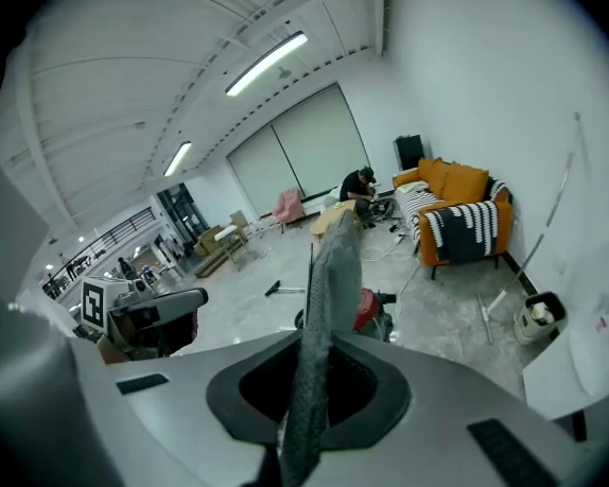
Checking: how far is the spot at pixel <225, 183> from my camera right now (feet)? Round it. Measured from the camera, the spot at pixel <225, 183> is 15 ft away.
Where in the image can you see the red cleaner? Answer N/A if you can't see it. <369, 308>
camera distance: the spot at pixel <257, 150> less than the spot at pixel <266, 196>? yes
